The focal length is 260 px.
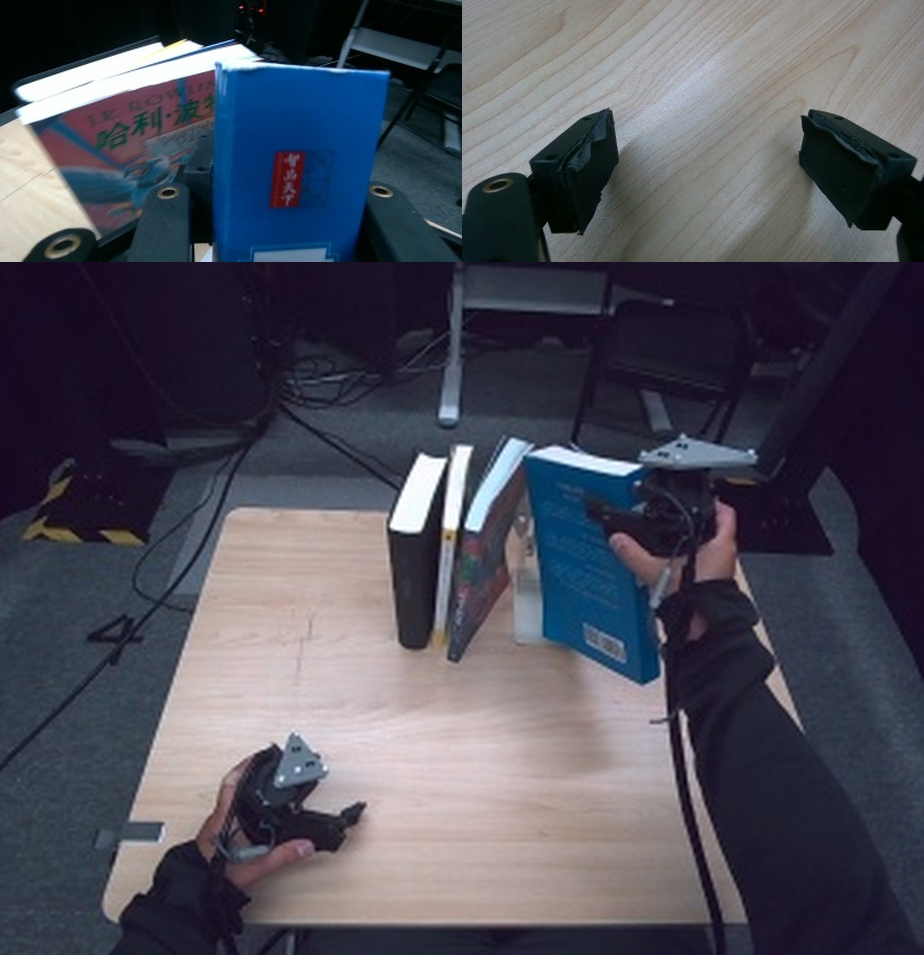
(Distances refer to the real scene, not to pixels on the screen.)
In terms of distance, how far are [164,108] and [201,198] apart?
13.2 cm

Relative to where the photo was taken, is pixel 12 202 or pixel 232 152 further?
pixel 12 202

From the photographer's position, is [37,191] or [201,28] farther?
[201,28]

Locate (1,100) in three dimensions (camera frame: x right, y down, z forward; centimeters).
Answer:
(-91.7, -12.3, 104.4)

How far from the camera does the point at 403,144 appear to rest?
55.55 inches

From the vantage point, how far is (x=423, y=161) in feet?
4.334

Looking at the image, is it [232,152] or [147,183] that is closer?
[232,152]

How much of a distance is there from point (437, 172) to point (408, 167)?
0.145 m

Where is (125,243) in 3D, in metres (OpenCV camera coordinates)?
(-0.027, 0.029, 0.067)

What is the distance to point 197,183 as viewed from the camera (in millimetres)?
78

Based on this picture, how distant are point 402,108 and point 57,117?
1425mm

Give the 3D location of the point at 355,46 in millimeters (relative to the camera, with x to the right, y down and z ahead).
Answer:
(833, -566, 1705)

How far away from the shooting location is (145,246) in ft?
0.177

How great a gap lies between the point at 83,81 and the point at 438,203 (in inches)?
57.58

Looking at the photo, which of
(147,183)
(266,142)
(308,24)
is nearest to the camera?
(266,142)

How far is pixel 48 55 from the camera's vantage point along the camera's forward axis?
1096 millimetres

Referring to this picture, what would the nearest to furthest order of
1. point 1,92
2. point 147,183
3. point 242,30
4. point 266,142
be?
point 266,142
point 147,183
point 1,92
point 242,30

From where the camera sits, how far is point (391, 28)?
1.656 m

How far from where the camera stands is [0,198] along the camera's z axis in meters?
0.364

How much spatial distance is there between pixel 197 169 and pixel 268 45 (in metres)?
2.137

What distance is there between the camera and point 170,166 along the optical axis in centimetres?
25.0

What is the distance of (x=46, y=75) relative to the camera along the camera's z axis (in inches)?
8.95

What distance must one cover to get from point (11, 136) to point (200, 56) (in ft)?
1.404
